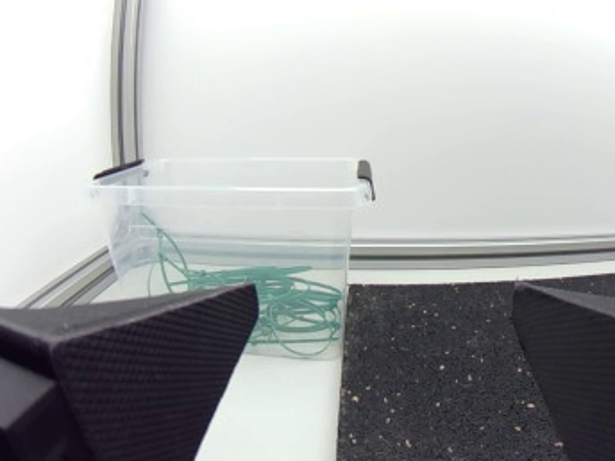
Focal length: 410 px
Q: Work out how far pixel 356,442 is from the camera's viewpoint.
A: The camera is 26.7 cm from pixel 356,442.
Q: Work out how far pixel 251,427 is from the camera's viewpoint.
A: The camera is 29.9 cm from pixel 251,427.
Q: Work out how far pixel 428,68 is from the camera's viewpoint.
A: The camera is 55.2 cm from pixel 428,68.
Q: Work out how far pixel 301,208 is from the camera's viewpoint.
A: The camera is 33.2 cm from pixel 301,208.
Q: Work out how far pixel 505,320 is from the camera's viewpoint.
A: The camera is 40.5 cm from pixel 505,320.
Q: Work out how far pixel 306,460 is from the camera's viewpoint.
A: The camera is 26.4 cm from pixel 306,460.
